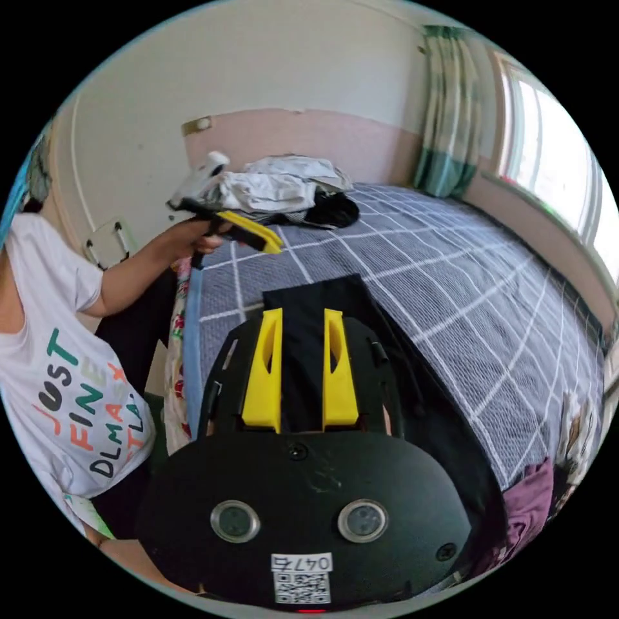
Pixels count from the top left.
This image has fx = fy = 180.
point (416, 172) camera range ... 1.21 m
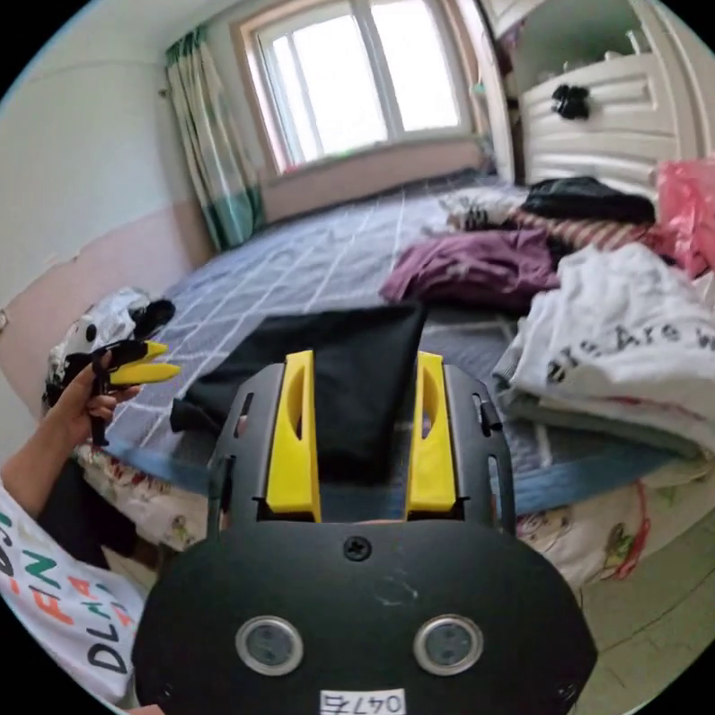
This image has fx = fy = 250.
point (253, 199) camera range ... 1.87 m
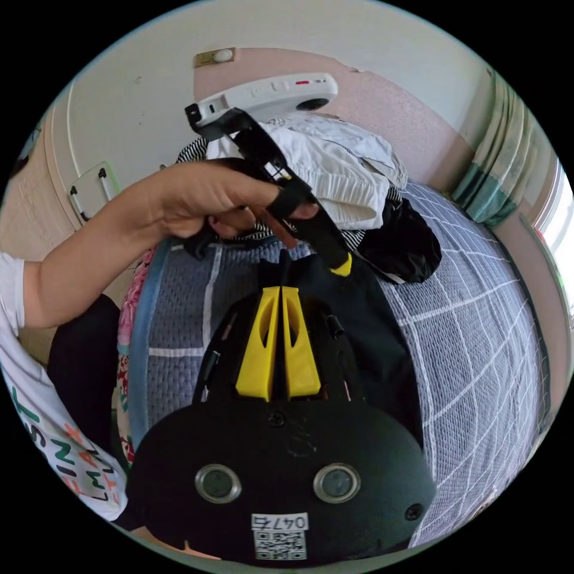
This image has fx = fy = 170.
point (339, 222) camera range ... 0.26 m
